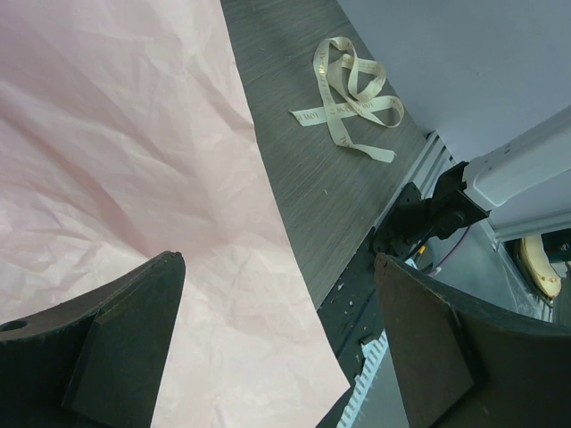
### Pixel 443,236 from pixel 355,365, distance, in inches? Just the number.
9.1

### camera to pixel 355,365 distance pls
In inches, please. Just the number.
17.9

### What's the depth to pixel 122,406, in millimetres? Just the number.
92

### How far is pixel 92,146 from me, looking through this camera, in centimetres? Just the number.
25.8

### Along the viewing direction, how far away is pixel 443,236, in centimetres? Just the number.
52.4

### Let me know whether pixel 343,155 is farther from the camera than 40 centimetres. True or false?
True

